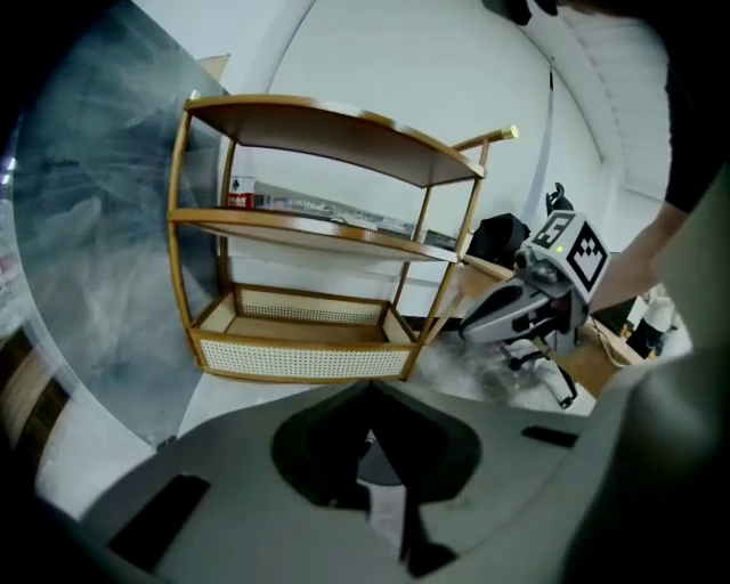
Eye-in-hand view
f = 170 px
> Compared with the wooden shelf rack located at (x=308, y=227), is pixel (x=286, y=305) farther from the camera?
Yes.
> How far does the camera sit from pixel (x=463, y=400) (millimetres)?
Approximately 67 millimetres.
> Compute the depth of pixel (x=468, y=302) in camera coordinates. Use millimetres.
Approximately 879 millimetres.
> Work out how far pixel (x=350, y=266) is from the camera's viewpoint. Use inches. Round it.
Approximately 24 inches.
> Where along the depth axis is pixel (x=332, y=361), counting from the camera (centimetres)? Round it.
Approximately 43 centimetres.
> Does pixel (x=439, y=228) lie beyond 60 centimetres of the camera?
Yes.
